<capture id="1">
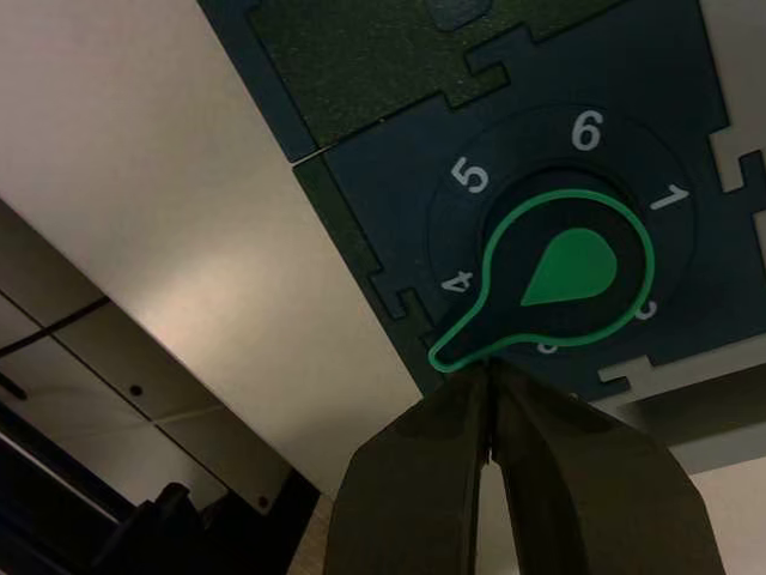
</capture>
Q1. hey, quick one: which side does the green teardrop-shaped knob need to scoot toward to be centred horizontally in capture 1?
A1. Left

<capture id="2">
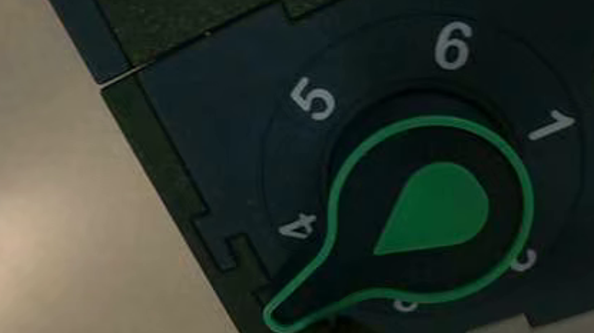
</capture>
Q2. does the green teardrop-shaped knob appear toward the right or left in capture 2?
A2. Right

